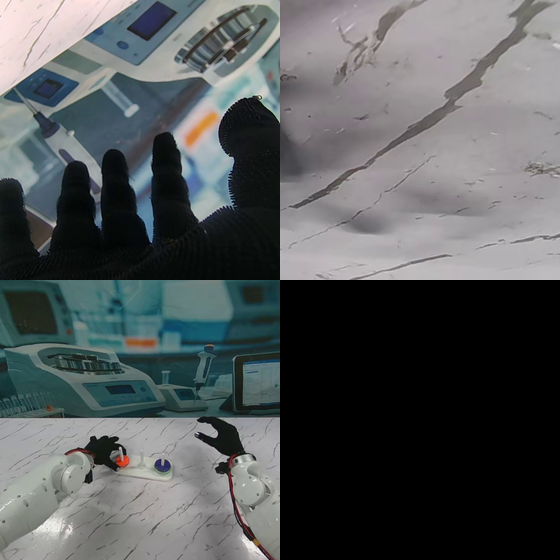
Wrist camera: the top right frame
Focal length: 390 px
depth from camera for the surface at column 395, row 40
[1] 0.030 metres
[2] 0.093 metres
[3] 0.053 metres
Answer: [2]
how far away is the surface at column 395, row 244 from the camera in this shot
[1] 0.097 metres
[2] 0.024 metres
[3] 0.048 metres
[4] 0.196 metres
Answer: [4]
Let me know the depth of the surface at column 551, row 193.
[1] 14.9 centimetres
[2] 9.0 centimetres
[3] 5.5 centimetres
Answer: [1]
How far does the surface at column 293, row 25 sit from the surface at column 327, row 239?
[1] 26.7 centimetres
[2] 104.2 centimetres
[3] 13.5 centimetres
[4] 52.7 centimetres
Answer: [3]
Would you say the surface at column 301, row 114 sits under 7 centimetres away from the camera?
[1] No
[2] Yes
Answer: [1]
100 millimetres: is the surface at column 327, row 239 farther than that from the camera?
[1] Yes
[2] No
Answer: [1]
